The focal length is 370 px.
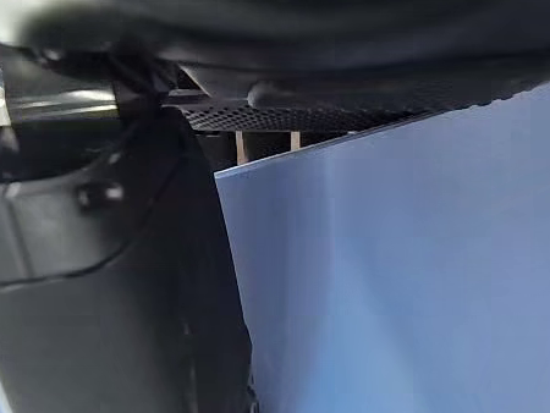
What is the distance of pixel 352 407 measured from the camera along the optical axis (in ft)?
0.328

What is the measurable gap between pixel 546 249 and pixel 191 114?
82 mm

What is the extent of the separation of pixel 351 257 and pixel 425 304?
2.2cm

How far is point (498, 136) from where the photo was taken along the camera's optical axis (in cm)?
7.7

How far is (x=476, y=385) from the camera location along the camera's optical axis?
9.3 cm

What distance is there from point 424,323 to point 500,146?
4.4cm

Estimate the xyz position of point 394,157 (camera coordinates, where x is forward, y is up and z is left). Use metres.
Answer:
(0.082, 0.011, -0.026)

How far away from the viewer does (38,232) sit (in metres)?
0.044

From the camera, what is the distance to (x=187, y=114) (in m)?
0.076

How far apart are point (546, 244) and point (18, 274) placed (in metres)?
0.097

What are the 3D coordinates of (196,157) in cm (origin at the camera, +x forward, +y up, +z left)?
(6.4, 0.8, 1.4)

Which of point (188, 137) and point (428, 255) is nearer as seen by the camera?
point (188, 137)

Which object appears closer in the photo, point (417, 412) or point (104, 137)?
point (104, 137)

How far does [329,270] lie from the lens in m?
0.090

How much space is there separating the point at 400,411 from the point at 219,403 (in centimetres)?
6.0

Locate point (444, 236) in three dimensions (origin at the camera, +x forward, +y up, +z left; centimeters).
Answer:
(8.4, -0.7, -3.8)

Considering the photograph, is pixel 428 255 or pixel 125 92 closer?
pixel 125 92

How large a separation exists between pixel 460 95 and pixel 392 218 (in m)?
0.030

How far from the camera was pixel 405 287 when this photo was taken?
0.292 ft

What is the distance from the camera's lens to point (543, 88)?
2.90 inches

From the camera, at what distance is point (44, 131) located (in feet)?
0.164
